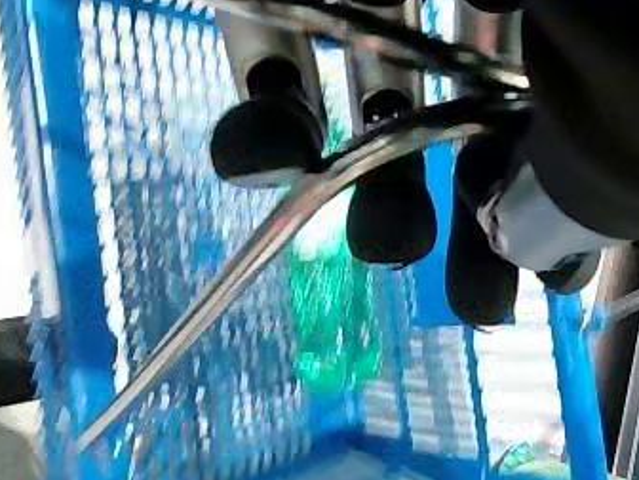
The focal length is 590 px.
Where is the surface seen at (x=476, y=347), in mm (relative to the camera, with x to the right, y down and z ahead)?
(110, 75, 401)

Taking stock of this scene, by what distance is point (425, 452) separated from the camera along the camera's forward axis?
423 mm

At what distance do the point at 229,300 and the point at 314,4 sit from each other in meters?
0.068

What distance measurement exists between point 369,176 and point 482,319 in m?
0.042

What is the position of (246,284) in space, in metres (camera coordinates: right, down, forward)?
(-0.016, 0.011, 0.140)

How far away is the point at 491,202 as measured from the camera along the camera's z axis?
0.109 meters

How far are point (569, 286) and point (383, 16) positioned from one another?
7.1 centimetres

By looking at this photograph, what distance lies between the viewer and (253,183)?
130 mm

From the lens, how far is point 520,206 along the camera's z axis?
0.099 meters

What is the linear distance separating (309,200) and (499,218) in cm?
3.7

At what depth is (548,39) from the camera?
6.5 cm

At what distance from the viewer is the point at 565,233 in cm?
9.4

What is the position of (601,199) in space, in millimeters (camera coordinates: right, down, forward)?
(38, -6, 76)

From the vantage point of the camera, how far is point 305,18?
0.113 m

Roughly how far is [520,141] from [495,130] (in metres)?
0.013

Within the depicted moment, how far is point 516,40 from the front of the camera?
0.420 ft

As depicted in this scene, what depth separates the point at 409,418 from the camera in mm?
437
